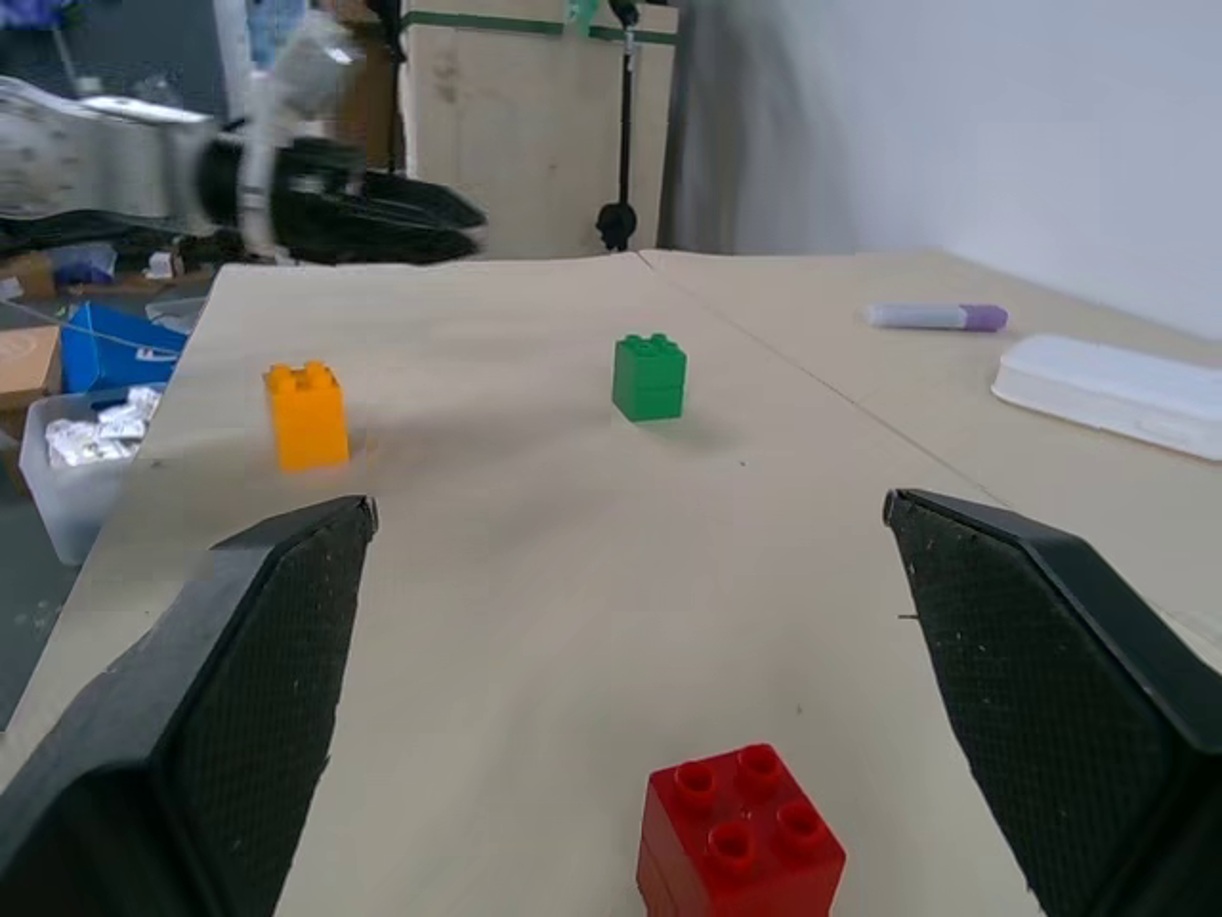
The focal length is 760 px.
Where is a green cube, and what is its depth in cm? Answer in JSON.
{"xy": [652, 363], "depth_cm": 40.5}
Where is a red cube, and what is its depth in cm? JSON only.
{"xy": [736, 845], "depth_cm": 15.0}
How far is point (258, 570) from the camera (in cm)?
7.3
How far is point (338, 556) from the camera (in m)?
0.09
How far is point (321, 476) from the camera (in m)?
0.35
